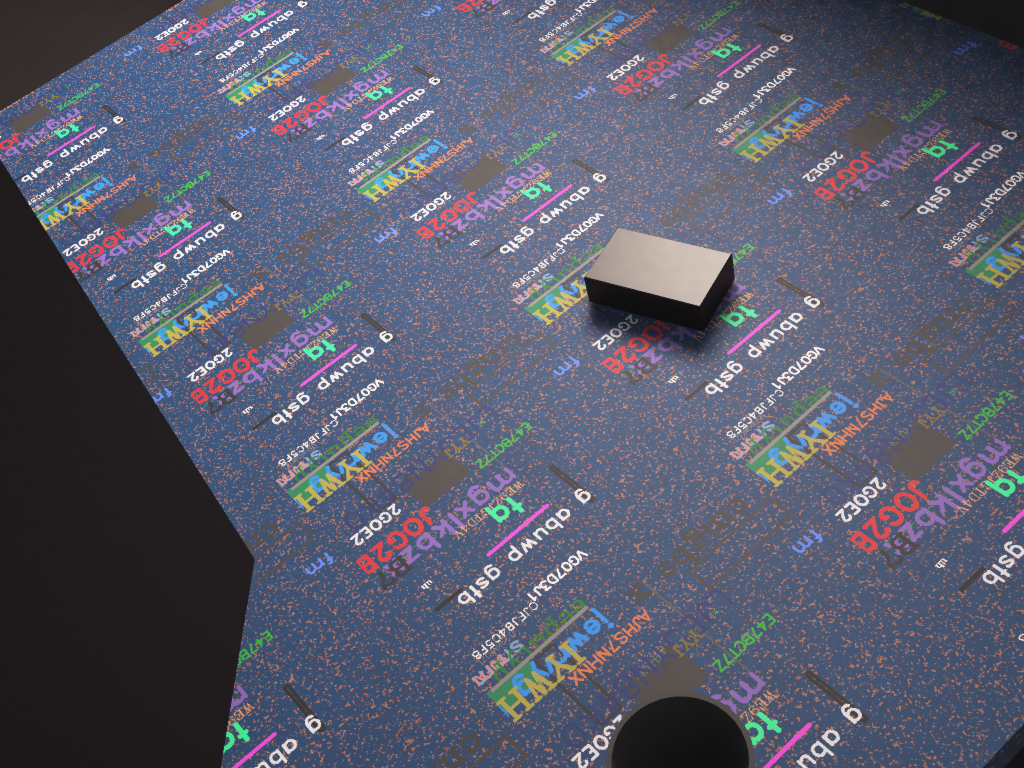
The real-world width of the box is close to 6.3 cm.
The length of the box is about 10.2 cm.
